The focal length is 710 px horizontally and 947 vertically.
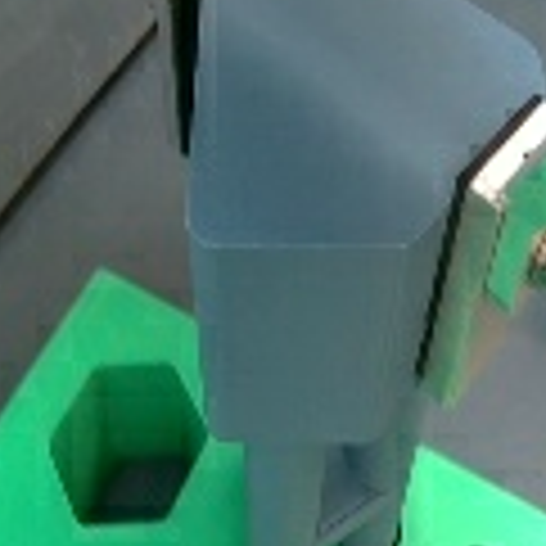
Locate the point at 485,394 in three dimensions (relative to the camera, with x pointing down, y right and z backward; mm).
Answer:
(39, 91, -300)

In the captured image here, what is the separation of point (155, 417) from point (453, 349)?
15.9 centimetres

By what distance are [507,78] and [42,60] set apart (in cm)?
30.7

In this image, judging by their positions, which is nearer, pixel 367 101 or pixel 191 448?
pixel 367 101

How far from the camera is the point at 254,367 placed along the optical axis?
129mm

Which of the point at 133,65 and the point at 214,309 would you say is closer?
the point at 214,309

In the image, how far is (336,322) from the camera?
0.123 meters

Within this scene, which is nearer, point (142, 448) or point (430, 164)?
point (430, 164)

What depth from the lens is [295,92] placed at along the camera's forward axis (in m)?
0.129

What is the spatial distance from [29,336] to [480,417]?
0.202m

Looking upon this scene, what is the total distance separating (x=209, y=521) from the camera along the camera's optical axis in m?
0.220

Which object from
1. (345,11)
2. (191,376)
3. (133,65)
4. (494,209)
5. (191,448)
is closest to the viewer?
(494,209)

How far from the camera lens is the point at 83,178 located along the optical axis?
1.230ft

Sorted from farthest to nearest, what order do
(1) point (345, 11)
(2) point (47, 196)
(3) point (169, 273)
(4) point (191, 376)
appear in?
(2) point (47, 196)
(3) point (169, 273)
(4) point (191, 376)
(1) point (345, 11)

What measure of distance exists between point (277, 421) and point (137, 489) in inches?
6.13

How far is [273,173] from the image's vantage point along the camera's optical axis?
0.119 m

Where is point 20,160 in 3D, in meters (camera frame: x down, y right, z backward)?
(-0.043, -0.131, -0.371)

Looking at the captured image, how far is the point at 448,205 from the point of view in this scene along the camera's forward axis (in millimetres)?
120

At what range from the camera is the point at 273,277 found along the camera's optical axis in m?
0.115

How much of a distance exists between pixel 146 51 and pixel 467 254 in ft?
1.111

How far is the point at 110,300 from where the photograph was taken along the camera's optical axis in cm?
26.7

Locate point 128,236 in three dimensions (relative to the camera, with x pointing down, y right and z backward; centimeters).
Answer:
(-1.3, -7.1, -35.2)

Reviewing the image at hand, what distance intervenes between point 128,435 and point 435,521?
0.121 m
